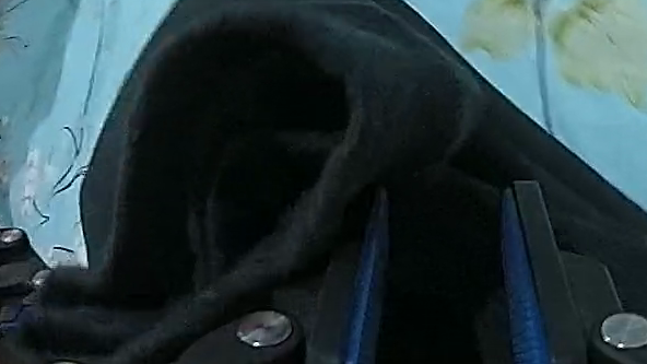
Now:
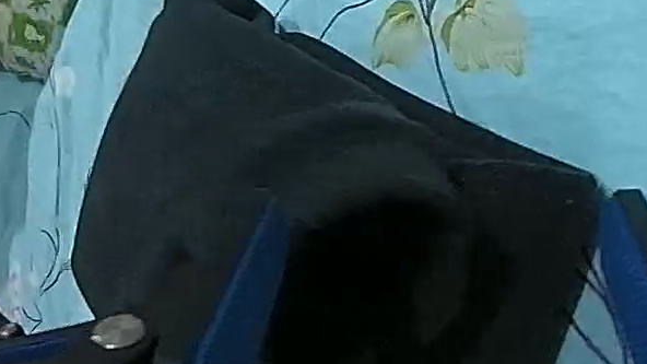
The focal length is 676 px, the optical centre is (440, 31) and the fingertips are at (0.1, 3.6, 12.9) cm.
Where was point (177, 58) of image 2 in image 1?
out of view
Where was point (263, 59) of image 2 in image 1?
[341, 22]
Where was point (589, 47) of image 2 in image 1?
out of view
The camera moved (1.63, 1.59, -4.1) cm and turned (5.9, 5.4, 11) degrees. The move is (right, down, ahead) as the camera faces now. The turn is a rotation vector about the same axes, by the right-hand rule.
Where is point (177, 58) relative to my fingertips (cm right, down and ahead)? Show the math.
In image 1: out of view, so can't triangulate
Estimated depth: about 26.7 cm
Right of the camera: about -11.0 cm
Down from the camera: about 1.1 cm
From the fingertips = (right, down, depth) - fingertips = (-11.0, 1.1, 26.7) - (0.1, 3.6, 12.9) = (-11.1, -2.5, 13.8) cm
Between the fingers? no
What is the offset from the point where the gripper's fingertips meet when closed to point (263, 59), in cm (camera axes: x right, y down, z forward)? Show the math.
In image 1: (341, 22)
Lens distortion: small
With the camera's turn undone = (341, 22) rotated by (-5.9, -5.4, -11) degrees = (281, 118)
Shift in y = 118 - 59 = 59 px
Pixels from centre = 118 - 31 = 87 px
Depth = (focal length * move down - pixels from centre * move ahead) / shift = (676 * 1.59 - 87 * (-4.1)) / 59 = (1074.84 - (-356.7)) / 59 = 1431.54 / 59 = 24.3 cm
Right of the camera: about -6.5 cm
Down from the camera: about 1.0 cm
From the fingertips = (right, down, depth) - fingertips = (-6.5, 1.0, 24.3) - (0.1, 3.6, 12.9) = (-6.6, -2.6, 11.4) cm
Between the fingers? no
